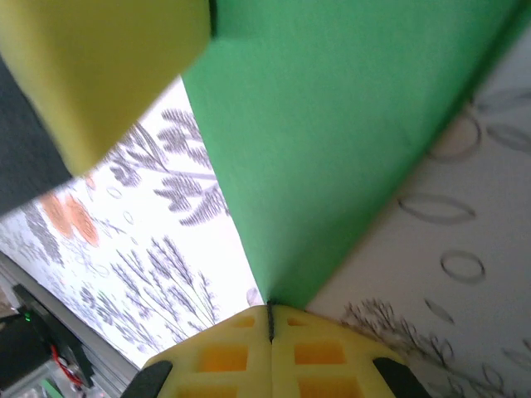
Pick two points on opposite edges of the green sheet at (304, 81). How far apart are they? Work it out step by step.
True span ≈ 4.6 cm
Edge pixels: (218, 16), (414, 164)
Span in pixels = √((414 - 218)² + (164 - 16)²) = 246 px
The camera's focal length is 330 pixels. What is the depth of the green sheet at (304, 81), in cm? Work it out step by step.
Distance from the camera = focal length × true span / span in pixels = 330 × 4.6 / 246 = 6.2 cm
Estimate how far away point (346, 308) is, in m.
0.07
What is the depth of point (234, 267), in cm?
9.7
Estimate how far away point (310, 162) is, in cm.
6.4
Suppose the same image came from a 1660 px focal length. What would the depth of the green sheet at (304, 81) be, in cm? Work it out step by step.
Distance from the camera = focal length × true span / span in pixels = 1660 × 4.6 / 246 = 31.0 cm
